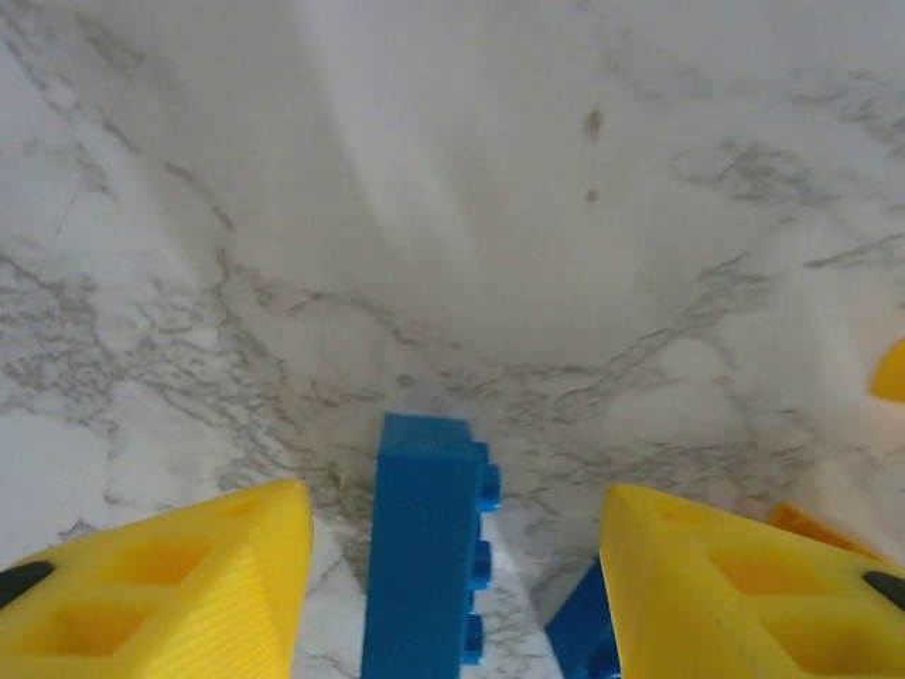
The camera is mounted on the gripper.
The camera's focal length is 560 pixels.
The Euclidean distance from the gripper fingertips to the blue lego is 0.5 inches.
